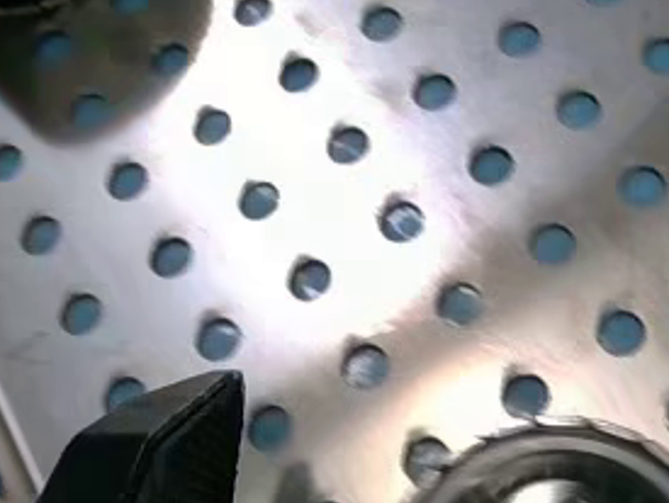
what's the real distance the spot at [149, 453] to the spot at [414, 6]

approx. 89 mm

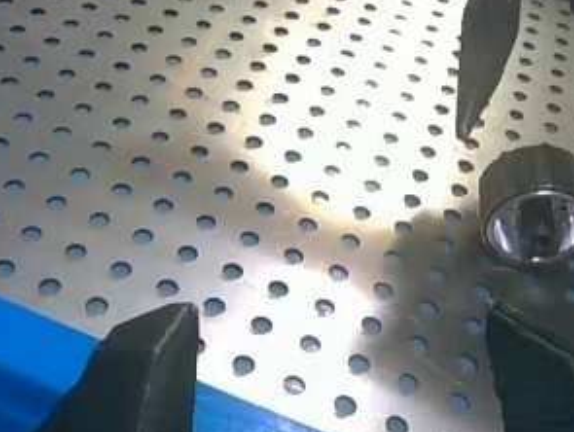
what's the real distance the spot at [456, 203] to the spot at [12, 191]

approx. 156 mm

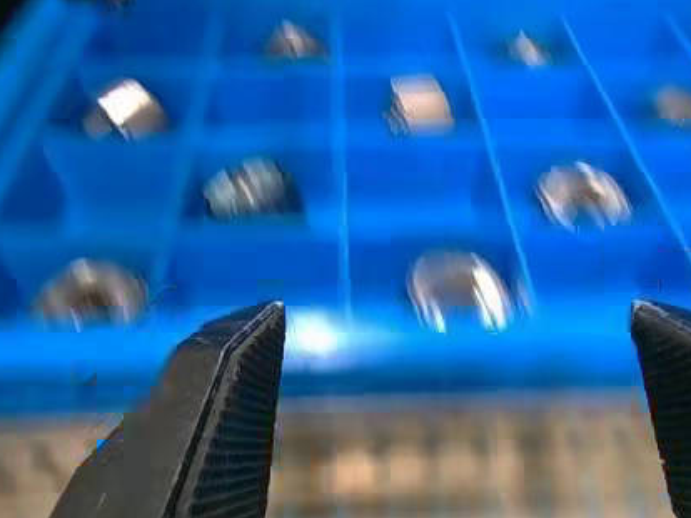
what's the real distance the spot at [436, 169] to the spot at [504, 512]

approx. 125 mm

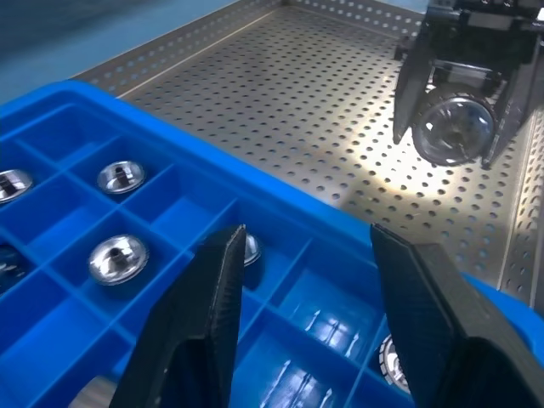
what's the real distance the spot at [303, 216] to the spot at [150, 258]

approx. 101 mm

